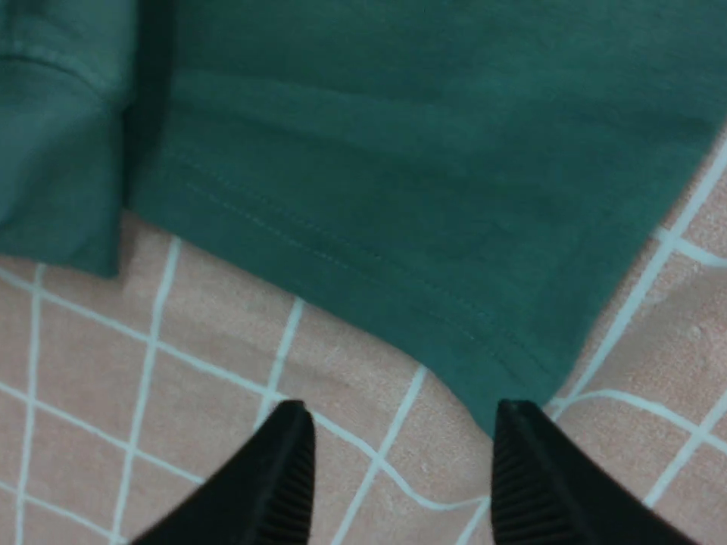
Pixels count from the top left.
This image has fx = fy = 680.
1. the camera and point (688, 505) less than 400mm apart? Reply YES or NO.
YES
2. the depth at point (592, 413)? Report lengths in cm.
18.3cm
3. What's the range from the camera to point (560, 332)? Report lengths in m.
0.174m
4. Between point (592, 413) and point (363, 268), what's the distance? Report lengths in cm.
7.4cm
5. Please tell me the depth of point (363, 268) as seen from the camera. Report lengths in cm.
18.2cm
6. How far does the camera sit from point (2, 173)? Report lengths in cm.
19.3cm
